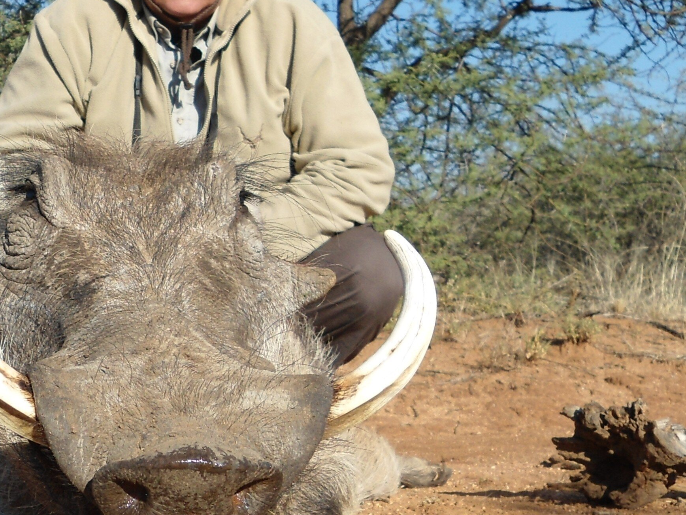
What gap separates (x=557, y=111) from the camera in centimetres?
780

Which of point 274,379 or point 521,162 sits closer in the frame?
point 274,379

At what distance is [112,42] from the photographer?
137 inches

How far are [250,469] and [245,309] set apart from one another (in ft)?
2.43

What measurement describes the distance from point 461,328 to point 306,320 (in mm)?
4631

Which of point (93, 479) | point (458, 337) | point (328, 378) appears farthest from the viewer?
point (458, 337)

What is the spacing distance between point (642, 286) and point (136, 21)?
605 cm

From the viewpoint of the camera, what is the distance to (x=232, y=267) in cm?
250

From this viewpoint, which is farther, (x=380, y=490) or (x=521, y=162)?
(x=521, y=162)

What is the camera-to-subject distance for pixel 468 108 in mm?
7776

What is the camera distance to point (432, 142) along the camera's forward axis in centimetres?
767

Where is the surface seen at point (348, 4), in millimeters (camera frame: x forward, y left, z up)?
(8127, -33, 1961)

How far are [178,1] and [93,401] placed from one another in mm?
1958

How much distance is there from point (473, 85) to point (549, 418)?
259 centimetres

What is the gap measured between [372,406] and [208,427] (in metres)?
0.57

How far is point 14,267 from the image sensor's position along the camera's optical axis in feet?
8.34

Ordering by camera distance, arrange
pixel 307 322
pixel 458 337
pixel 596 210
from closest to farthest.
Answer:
pixel 307 322, pixel 458 337, pixel 596 210

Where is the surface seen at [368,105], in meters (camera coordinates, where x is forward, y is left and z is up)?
(3.62, -0.08, 0.53)

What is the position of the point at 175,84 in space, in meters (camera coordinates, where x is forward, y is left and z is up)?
(3.58, 0.59, 0.60)

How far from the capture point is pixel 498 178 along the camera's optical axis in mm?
7741

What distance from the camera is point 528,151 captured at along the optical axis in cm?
751

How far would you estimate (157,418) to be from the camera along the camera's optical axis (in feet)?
5.70
